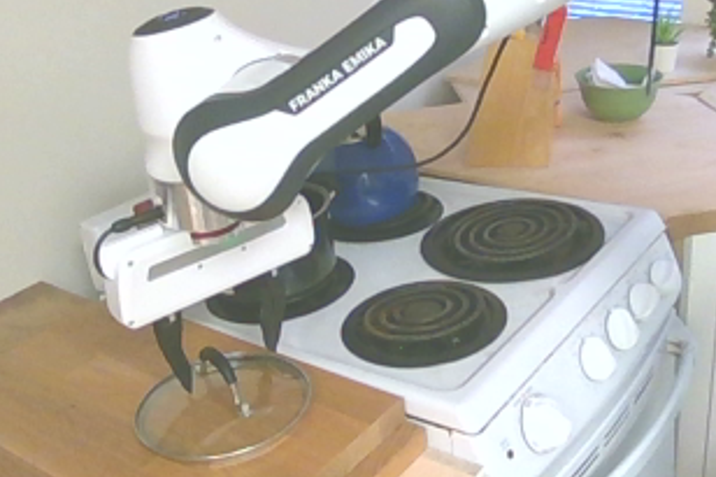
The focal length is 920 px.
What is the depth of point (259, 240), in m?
0.855
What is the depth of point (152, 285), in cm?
79.7
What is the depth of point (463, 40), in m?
0.614
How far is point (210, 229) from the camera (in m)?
0.789
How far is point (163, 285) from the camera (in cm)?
80.4
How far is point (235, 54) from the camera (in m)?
0.735
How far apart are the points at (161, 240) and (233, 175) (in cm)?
17.3
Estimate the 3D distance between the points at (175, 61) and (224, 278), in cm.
21.6
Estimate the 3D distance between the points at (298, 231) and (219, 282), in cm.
9.0
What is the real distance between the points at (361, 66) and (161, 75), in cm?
19.7
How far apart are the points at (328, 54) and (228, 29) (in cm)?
15.5
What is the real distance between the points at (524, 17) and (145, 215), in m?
0.368
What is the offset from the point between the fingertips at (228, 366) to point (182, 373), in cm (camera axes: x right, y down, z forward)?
-3.4, -0.2, -4.6
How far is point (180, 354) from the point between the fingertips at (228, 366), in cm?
6.8
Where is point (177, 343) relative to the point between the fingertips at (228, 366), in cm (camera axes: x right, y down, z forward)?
-3.4, -3.2, -6.2
